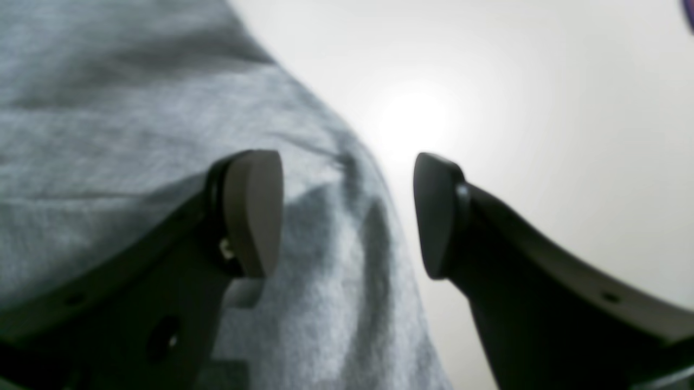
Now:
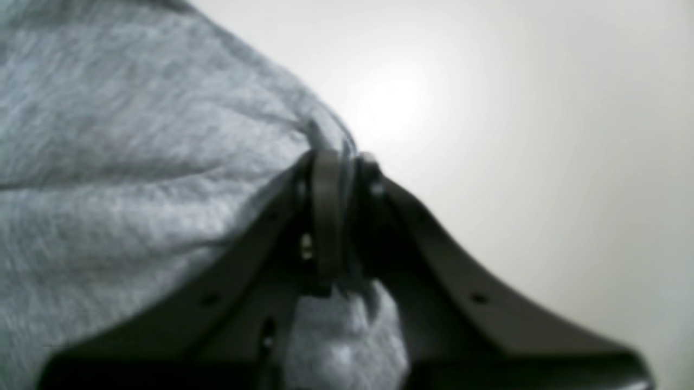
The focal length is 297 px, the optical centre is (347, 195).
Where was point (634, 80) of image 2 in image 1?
[622, 213]
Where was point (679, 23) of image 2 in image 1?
[670, 165]
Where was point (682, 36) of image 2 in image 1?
[671, 176]
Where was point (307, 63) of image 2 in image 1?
[393, 201]
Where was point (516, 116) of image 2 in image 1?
hidden
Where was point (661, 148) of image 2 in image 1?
[636, 266]
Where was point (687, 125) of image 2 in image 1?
[661, 249]
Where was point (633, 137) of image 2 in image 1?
[613, 258]
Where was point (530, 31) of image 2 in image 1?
[548, 177]
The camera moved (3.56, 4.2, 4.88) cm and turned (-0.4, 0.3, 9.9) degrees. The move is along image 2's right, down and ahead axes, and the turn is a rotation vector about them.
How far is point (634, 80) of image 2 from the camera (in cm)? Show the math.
Match in image 1: (622, 213)
Lens distortion: small
Without the rotation = (622, 213) rotated by (0.4, -0.3, -9.9) degrees = (618, 164)
Disparity in y = 164 - 80 = 84 px
Pixels from centre = 164 - 195 = -31 px
Depth = (focal length * move down - pixels from centre * move ahead) / disparity = (297 * 4.2 - (-31) * 4.88) / 84 = (1247.4 - (-151.28)) / 84 = 1398.68 / 84 = 16.7 cm
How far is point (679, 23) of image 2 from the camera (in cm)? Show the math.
Match in image 1: (670, 165)
Lens distortion: too large to triangulate
Depth ≈ 18.6 cm
